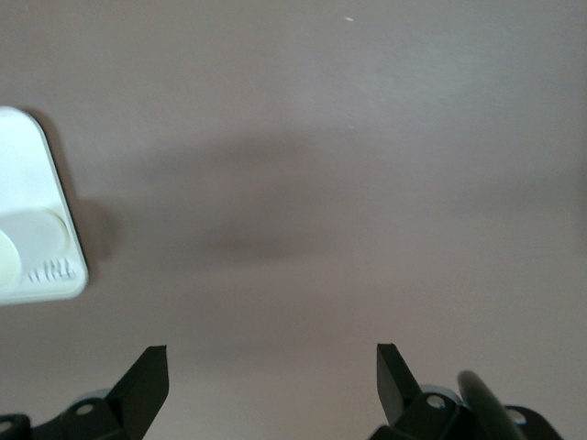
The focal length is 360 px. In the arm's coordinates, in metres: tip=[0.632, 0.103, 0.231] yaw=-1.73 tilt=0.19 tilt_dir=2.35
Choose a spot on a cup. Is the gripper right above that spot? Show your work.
Cup: at (37, 236)
Spot straight below the gripper: (306, 220)
Gap right in the image: about -0.281 m
Gap up in the image: about -0.011 m
Image right, in the arm's axes = (cos(yaw), sin(yaw)) = (cos(-1.73), sin(-1.73)) = (-0.159, -0.987)
Image up, in the arm's axes = (-sin(yaw), cos(yaw)) = (0.987, -0.159)
Move = gap right * image right + gap up * image up = -0.281 * (-0.159, -0.987) + (-0.011) * (0.987, -0.159) = (0.034, 0.279) m
New position = tip + move = (0.632, 0.103) + (0.034, 0.279) = (0.666, 0.382) m
Length of the move = sqrt(0.034^2 + 0.279^2) = 0.281 m
Lined up (within 0.02 m)? 0.281 >= 0.02, so no
